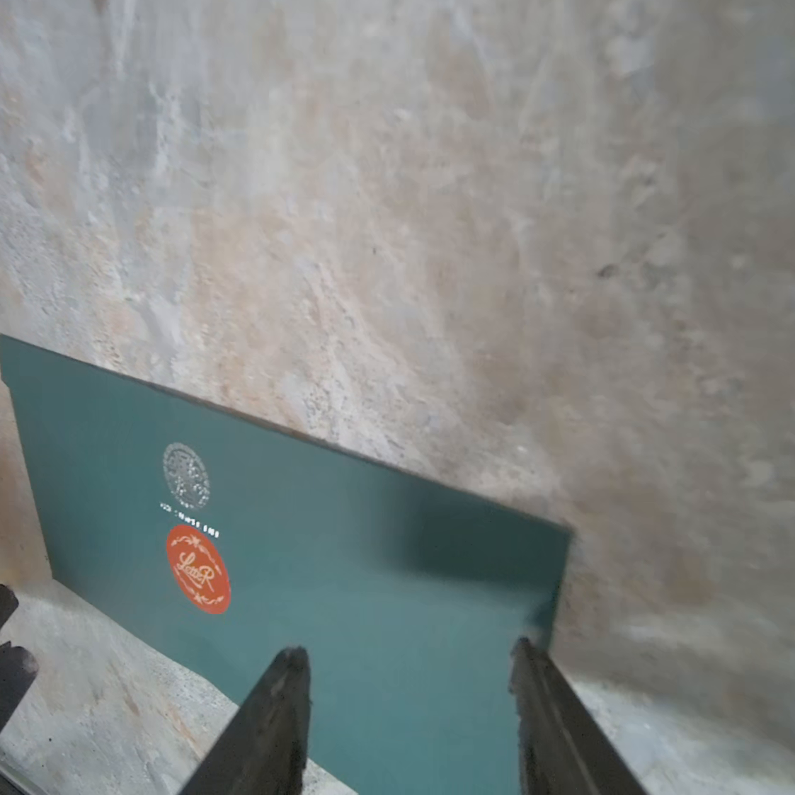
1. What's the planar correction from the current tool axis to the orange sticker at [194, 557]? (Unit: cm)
Left by 7.3 centimetres, then down by 3.1 centimetres.
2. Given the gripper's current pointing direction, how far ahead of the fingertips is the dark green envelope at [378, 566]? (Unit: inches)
1.0 inches.
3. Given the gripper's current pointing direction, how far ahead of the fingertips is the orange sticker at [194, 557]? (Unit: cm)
5.8 centimetres.
